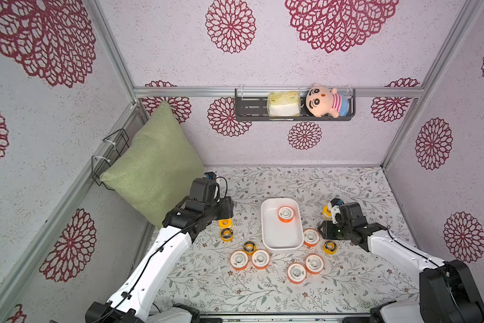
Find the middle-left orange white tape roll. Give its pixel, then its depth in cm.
(238, 260), 90.4 cm
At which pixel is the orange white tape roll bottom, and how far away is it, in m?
(296, 272), 0.878 m
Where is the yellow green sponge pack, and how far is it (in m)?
(279, 104), 0.920 m
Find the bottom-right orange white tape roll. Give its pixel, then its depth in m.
(314, 263), 0.898 m
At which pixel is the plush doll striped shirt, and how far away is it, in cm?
(320, 101), 86.1 cm
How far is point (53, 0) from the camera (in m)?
0.61
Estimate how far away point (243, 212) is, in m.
1.06
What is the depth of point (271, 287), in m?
0.85
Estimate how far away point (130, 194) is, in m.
0.75
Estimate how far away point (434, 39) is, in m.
0.83
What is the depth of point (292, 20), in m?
0.78
